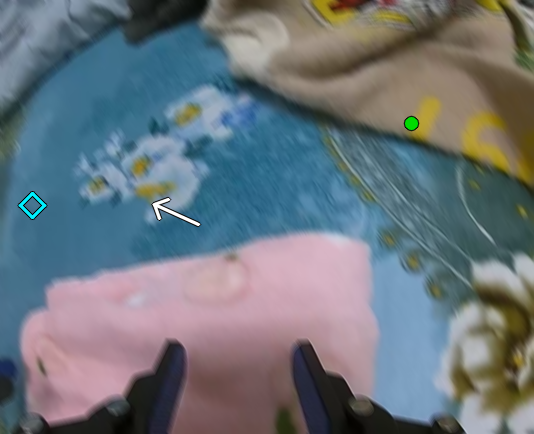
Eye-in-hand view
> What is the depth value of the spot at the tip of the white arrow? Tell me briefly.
Maybe 27.6 centimetres.
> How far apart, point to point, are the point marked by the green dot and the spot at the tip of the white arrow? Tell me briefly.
It comes to 25.3 centimetres.
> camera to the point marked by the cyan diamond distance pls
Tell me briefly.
Its depth is about 31.6 centimetres.
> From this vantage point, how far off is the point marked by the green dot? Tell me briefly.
Around 24.0 centimetres.
